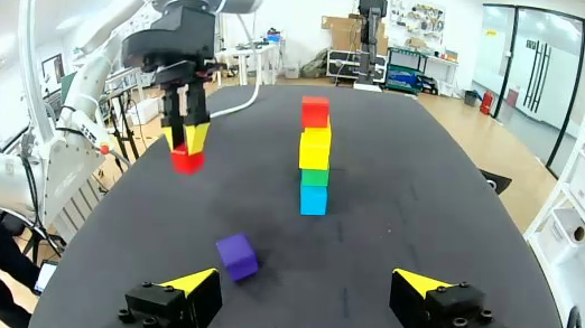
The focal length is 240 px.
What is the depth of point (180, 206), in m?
0.279
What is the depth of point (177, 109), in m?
0.258
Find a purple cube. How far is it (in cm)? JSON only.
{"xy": [237, 256], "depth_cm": 19.5}
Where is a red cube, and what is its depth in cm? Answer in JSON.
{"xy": [315, 112], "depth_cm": 25.7}
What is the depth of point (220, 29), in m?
3.259
